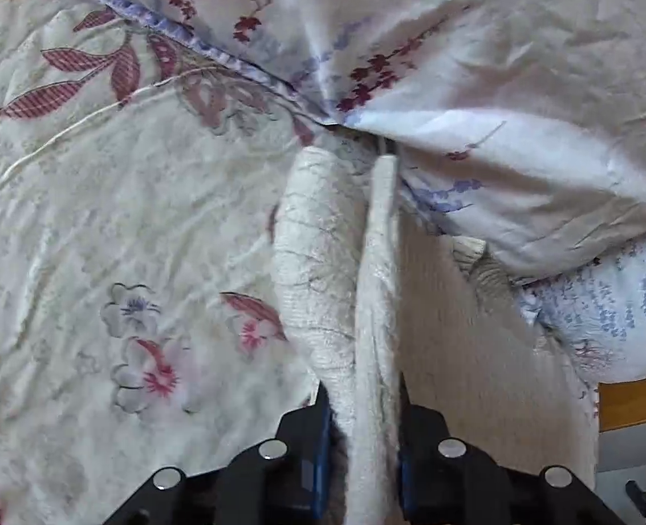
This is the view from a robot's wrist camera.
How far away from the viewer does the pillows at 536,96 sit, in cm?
Around 12.5 cm.
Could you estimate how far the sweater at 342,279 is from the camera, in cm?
Around 12.0 cm.
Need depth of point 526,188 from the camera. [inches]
Around 6.3 in.
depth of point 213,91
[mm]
Around 141 mm.
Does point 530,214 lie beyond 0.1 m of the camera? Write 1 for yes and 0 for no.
1
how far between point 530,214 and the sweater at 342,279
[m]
Around 0.131 m.
